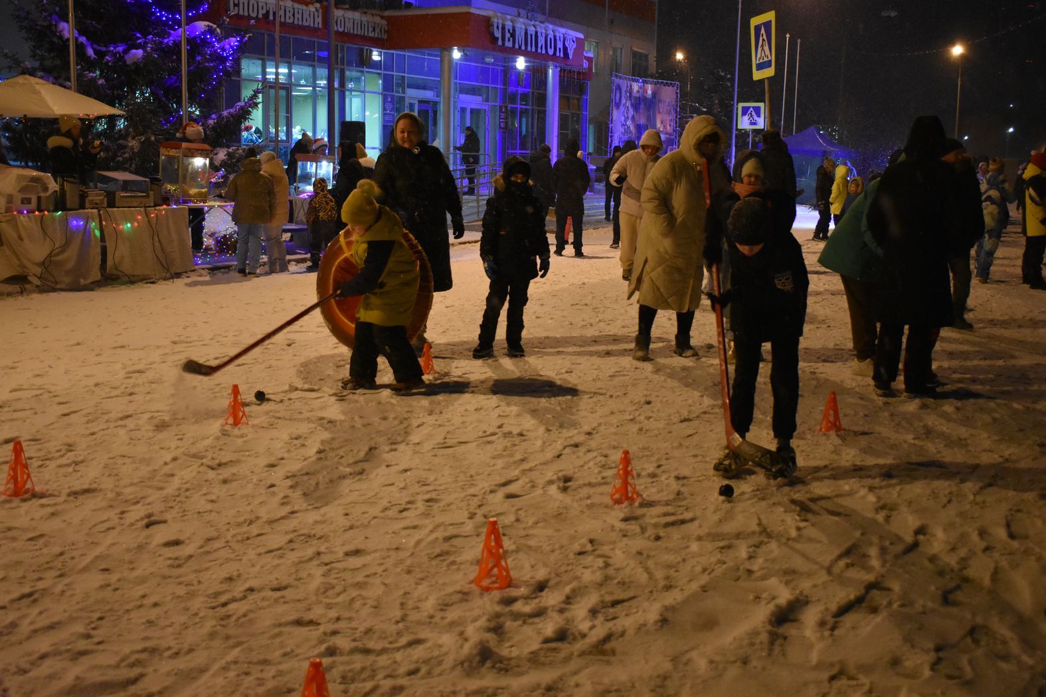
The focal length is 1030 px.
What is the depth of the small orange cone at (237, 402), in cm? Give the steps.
Opposite edges: (233, 384), (240, 425)
Physical size ≈ 27.1 cm
Size in the image = √((240 - 233)² + (425 - 384)²) = 42 px
Depth = focal length · physical size / size in the image = 1030 · 27.1 / 42 = 664.6 cm
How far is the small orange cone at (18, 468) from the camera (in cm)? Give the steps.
Opposite edges: (21, 441), (8, 497)
Physical size ≈ 29.8 cm
Size in the image = √((21 - 8)² + (497 - 441)²) = 57 px
Depth = focal length · physical size / size in the image = 1030 · 29.8 / 57 = 538.5 cm
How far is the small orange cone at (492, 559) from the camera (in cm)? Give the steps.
Opposite edges: (496, 519), (479, 588)
Physical size ≈ 29.5 cm
Size in the image = √((496 - 479)² + (588 - 519)²) = 71 px
Depth = focal length · physical size / size in the image = 1030 · 29.5 / 71 = 428.0 cm
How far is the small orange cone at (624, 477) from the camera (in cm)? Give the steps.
Opposite edges: (622, 449), (634, 503)
Physical size ≈ 27.9 cm
Size in the image = √((634 - 622)² + (503 - 449)²) = 55 px
Depth = focal length · physical size / size in the image = 1030 · 27.9 / 55 = 522.5 cm
